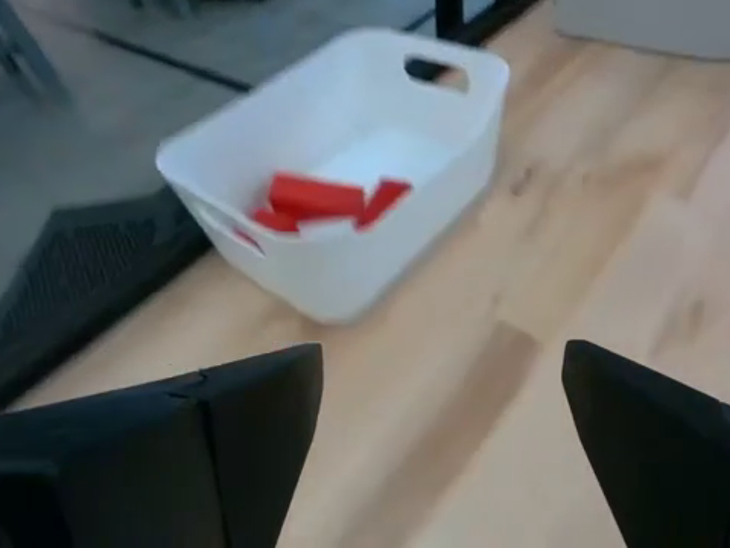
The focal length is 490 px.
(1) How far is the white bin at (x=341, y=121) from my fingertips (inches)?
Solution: 12.7 in.
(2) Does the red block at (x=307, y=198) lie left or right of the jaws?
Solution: Left.
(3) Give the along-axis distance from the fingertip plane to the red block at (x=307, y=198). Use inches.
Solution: 9.4 in.
